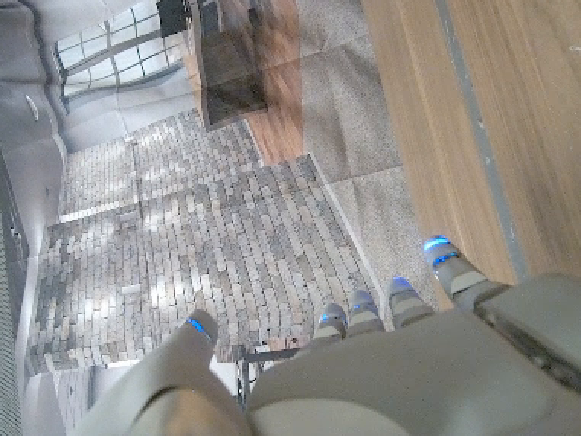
Query: How far is the point at x=212, y=160 from me, looking through this camera?
Result: 62.6 cm
Query: what depth is the point at x=125, y=243 at
Result: 64.2 cm
Query: Is it the point at x=0, y=252 or the point at x=162, y=14 that's closer to the camera?
Result: The point at x=162, y=14
Query: The point at x=330, y=58 — depth?
Result: 60.9 cm
Query: The point at x=81, y=336 is how far from the camera?
Result: 63.4 cm
Query: Check: the point at x=121, y=351 nearer than 200 cm to camera? Answer yes or no.
Result: Yes
Query: Tell me how far it is between the point at x=212, y=160 and the point at x=121, y=351.
Result: 37.8 cm
